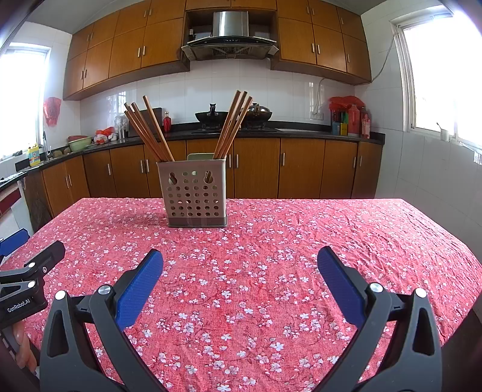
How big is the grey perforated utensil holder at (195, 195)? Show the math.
Real size ~ 15.7 cm
Opposite edges: (191, 154), (193, 227)
Size in the image = sqrt((193 - 191)**2 + (227 - 154)**2) = 73 px
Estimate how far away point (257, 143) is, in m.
1.45
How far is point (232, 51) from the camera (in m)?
1.43
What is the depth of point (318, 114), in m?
1.92
